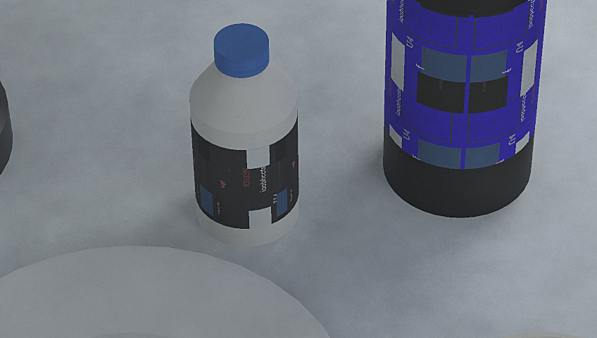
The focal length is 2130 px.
Input: Tell me the distance from the viewpoint to the bottle at (245, 141).
Output: 3.8ft
Input: Less than 1.8ft between the lens and point (46, 159)? Reply YES or NO.
Output: NO
Input: i need the depth for point (348, 25)
Output: 4.5ft
Input: I need the actual distance from point (143, 294) to the bottle at (245, 141), not the on-screen one.
Output: 0.3ft
